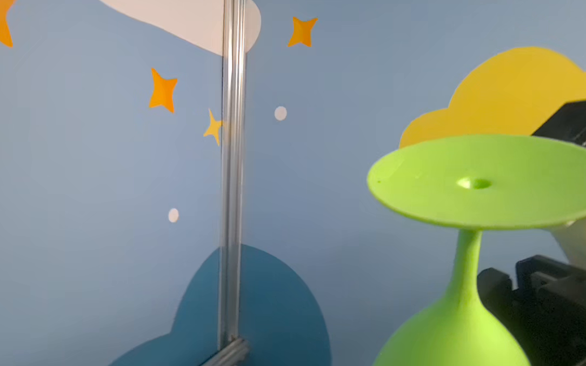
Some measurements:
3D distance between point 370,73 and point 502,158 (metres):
0.55
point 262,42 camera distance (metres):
0.76
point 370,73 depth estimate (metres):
0.68
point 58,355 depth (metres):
0.46
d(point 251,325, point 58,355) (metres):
0.44
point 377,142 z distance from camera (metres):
0.68
